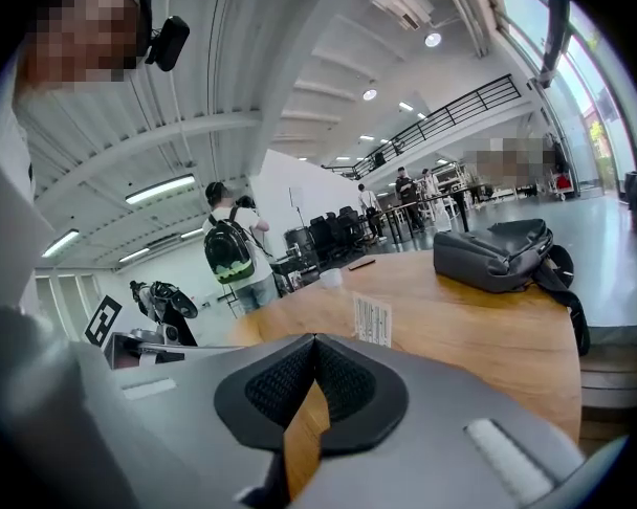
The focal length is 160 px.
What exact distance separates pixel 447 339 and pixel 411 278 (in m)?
0.330

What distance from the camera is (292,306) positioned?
686 millimetres

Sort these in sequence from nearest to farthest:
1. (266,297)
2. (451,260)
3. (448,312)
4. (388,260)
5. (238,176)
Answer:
(448,312) → (451,260) → (388,260) → (266,297) → (238,176)

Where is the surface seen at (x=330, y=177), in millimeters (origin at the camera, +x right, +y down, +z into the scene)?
(333, -2093, 4050)

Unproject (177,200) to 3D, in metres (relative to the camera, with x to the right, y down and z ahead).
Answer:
(-3.078, -1.185, 2.675)

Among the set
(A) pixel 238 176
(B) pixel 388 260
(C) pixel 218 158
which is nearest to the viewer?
(B) pixel 388 260

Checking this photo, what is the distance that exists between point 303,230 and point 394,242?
77.09 inches

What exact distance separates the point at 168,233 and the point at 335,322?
5.275m

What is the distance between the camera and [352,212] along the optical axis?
136.43 inches

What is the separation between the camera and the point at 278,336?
1.531 ft

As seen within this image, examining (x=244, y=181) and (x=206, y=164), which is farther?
(x=244, y=181)

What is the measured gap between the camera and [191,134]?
4.208ft

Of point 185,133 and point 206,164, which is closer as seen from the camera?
point 185,133

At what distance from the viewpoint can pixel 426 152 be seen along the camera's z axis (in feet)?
12.786

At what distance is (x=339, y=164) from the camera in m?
5.765

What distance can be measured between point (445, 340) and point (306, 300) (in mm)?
564

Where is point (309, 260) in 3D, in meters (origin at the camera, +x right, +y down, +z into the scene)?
(-0.114, 0.075, 2.020)

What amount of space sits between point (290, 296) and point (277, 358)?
30.85 inches

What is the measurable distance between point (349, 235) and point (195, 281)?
4.447m

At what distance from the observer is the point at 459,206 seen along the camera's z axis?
1226 mm

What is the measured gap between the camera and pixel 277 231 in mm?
3200

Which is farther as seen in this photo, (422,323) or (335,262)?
(335,262)

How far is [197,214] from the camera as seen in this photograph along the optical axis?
12.184ft
